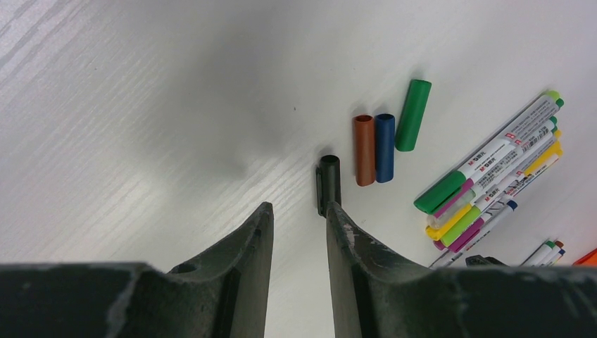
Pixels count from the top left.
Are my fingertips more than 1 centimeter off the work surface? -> yep
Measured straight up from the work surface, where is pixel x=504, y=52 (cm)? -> Measured up from the work surface, pixel x=504, y=52 is at 0.0 centimeters.
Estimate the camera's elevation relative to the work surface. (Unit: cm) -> The camera is 13.6 centimeters above the work surface.
